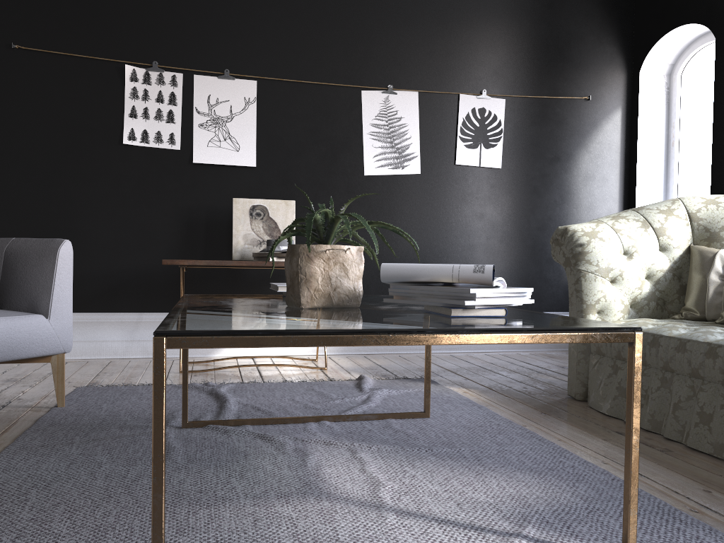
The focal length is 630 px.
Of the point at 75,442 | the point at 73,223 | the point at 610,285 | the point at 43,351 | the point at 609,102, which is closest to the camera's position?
the point at 75,442

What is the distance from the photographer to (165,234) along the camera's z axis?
15.0 feet

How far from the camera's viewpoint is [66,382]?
3.57 m

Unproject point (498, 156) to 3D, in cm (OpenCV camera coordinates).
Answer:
(112, -105, 516)

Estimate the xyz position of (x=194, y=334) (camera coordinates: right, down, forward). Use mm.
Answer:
(-328, 99, 1225)

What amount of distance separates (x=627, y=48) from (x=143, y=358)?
4.74 meters

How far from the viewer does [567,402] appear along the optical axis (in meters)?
3.28

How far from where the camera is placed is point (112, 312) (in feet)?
14.8

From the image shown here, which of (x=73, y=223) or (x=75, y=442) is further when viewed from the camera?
(x=73, y=223)

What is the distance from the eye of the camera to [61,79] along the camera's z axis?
4377 mm

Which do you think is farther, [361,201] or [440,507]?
[361,201]

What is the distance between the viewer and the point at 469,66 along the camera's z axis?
200 inches

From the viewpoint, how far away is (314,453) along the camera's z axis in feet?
7.50

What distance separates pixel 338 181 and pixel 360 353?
1355 millimetres

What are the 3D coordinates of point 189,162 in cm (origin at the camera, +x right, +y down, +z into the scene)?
(-127, -89, 460)

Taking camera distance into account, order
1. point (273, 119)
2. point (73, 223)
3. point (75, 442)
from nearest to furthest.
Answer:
1. point (75, 442)
2. point (73, 223)
3. point (273, 119)

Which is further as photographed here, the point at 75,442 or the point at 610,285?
the point at 610,285

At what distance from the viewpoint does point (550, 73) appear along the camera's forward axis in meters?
5.26

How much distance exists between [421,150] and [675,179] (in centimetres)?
225

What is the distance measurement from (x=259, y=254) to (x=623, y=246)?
2.25 m

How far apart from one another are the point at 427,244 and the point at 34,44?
3180 millimetres

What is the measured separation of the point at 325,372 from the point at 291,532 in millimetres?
2423

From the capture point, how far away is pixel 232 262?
12.8 ft
